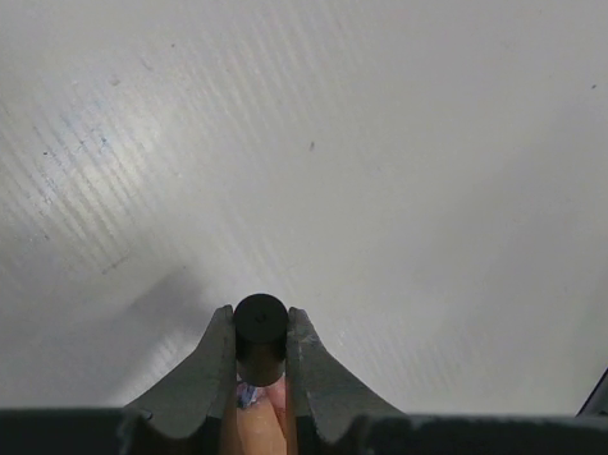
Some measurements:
Between point [446, 247] and point [8, 393], the one closer to the camera is point [8, 393].
From the camera's viewpoint, the farther of point [245, 353] and point [478, 69] is point [478, 69].
As the crow flies, point [414, 350] to point [8, 393] is 170 millimeters.
